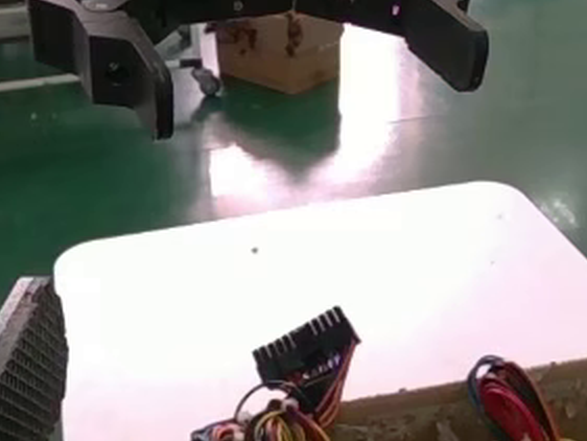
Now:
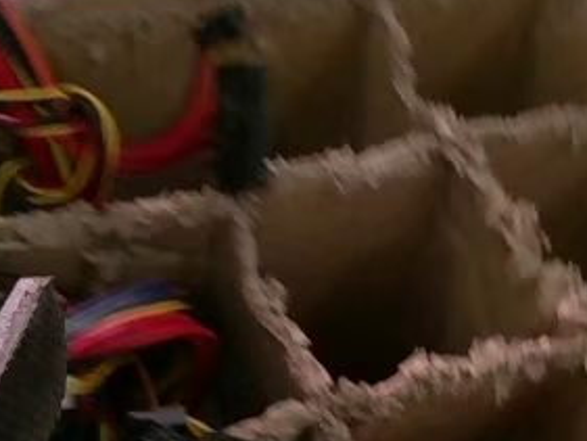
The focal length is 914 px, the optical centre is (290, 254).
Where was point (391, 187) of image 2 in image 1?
out of view
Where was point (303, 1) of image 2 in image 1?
out of view
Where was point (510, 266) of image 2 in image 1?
out of view
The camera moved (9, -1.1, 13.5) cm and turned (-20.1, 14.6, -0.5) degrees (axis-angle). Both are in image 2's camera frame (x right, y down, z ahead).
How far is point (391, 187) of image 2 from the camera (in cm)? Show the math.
Same point in image 1: out of view, so can't triangulate
Depth by eye ≈ 32.4 cm
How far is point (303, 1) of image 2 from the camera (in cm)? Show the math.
Same point in image 1: out of view, so can't triangulate
Depth by eye ≈ 35.1 cm
